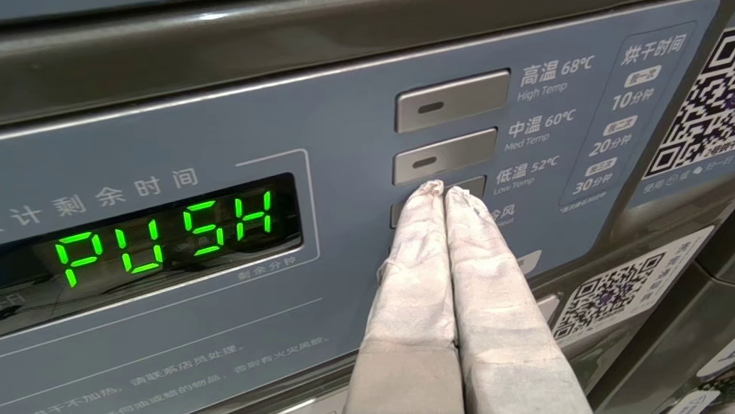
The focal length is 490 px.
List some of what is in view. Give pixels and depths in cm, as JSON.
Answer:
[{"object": "low-temperature button", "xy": [473, 184], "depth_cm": 12.3}]

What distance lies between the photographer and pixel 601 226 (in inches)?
6.97

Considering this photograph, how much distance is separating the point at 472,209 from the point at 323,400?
10.5 cm

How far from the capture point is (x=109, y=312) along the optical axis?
0.337 feet

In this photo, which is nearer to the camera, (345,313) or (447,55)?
(447,55)

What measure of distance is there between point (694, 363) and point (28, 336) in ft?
1.66

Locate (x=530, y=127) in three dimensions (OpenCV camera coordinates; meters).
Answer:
(0.039, -0.019, 0.118)

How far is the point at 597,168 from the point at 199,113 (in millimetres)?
118

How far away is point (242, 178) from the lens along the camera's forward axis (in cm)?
8.8

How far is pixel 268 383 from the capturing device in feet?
0.49

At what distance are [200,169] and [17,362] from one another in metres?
0.06

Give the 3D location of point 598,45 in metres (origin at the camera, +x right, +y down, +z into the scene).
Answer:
(0.051, -0.036, 0.108)

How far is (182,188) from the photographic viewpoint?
0.276ft

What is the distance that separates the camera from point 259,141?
0.275 feet

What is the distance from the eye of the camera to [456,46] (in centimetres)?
8.9

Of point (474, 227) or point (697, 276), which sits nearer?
point (474, 227)

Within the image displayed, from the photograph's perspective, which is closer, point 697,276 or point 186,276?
point 186,276

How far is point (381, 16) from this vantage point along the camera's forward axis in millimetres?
77
